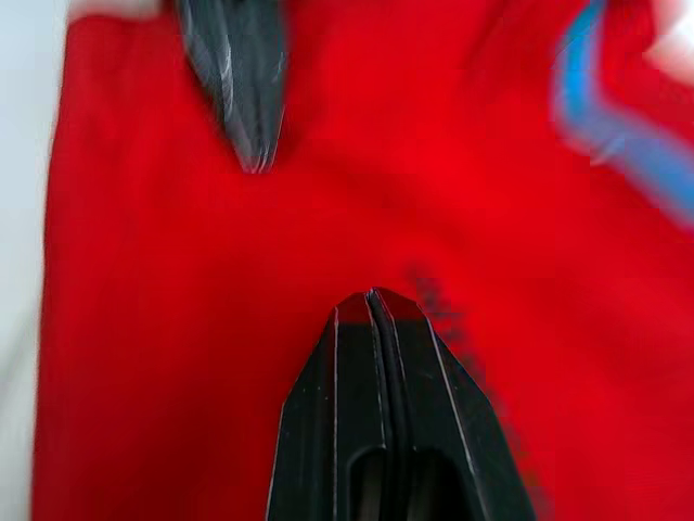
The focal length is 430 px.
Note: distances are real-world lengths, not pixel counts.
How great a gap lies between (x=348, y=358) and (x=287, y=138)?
7.8cm

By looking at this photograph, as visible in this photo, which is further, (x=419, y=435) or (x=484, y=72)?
(x=484, y=72)

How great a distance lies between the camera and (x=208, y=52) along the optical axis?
4.57 inches

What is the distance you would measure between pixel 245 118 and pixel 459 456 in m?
0.096

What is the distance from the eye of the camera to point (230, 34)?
11.6cm

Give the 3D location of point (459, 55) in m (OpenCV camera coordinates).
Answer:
(0.038, -0.068, 0.144)

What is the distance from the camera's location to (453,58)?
0.142 meters

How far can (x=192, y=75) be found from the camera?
0.128 m

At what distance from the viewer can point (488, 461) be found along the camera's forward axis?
0.055 metres

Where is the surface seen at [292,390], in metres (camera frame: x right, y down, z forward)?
(-0.009, 0.021, 0.066)

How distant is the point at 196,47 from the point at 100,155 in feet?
0.131

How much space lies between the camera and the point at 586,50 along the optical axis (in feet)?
0.488

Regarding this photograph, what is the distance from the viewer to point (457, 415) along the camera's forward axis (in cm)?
6.0

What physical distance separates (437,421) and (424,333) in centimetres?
1.7

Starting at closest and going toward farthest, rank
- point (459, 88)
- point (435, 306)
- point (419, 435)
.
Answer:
point (419, 435) < point (435, 306) < point (459, 88)

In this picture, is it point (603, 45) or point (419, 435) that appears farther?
point (603, 45)

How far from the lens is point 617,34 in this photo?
151mm

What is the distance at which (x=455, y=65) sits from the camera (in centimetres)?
14.2

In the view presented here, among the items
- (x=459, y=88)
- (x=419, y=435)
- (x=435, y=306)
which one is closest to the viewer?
(x=419, y=435)

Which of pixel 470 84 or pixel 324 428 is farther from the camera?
pixel 470 84

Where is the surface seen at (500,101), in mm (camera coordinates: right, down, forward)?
(52, -53, 143)

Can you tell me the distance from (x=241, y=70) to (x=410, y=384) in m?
0.095
